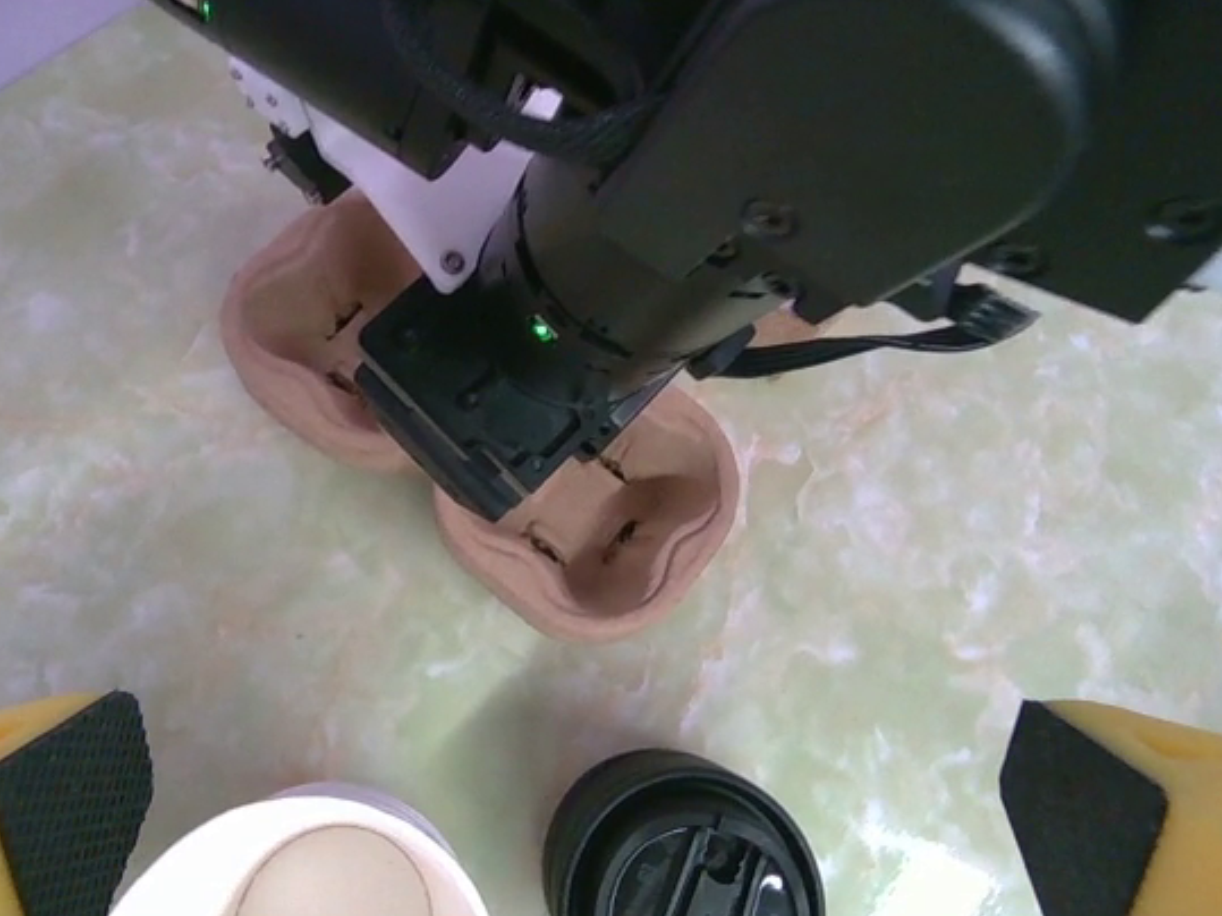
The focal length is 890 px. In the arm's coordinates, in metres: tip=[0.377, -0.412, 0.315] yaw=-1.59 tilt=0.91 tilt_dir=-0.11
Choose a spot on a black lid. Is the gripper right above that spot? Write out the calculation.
Black lid: pixel (669, 853)
Spot straight below the gripper: (486, 749)
Offset right in the image ≈ 0.057 m
Offset up in the image ≈ -0.032 m
Image right, in the arm's axes = (cos(yaw), sin(yaw)) = (cos(-1.59), sin(-1.59)) = (-0.019, -1.000)
Image up, in the arm's axes = (-sin(yaw), cos(yaw)) = (1.000, -0.019)
Move = offset right · image right + offset up · image up = 0.057 · (-0.019, -1.000) + (-0.032) · (1.000, -0.019) = (-0.033, -0.056) m
Target = tip + move = (0.377, -0.412) + (-0.033, -0.056) = (0.344, -0.468) m
Length of the move = √((-0.033)² + (-0.056)²) = 0.065 m
Lined up (within 0.02 m)? 0.065 ≥ 0.02, so no
